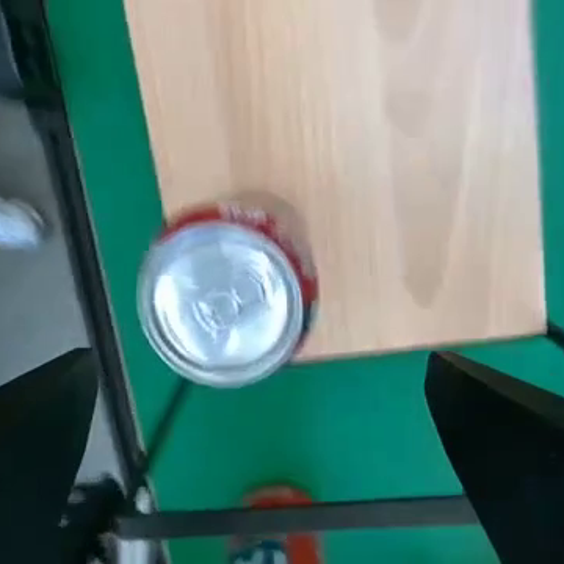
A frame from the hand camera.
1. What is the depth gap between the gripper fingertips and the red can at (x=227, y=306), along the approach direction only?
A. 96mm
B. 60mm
B
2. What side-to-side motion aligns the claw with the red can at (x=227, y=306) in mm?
6mm to the left
